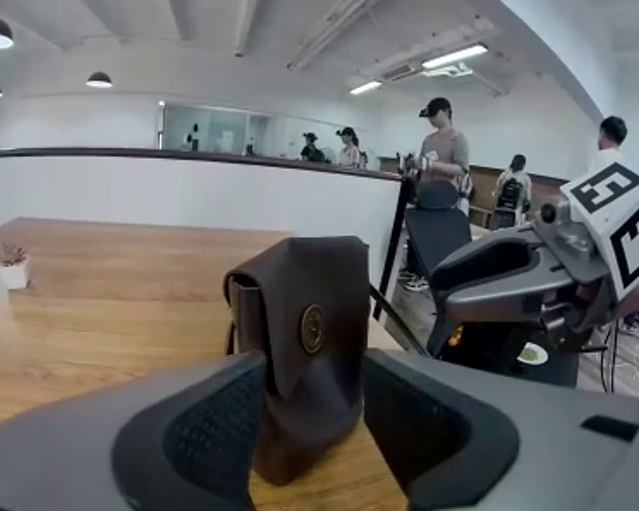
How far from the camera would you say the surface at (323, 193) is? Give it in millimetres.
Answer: 969
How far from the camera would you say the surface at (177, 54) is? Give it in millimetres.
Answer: 4089
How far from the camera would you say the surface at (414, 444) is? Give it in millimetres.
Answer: 82
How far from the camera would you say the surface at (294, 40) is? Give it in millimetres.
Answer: 4194
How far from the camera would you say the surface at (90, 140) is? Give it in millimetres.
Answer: 4092
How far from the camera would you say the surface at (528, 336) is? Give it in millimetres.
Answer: 632
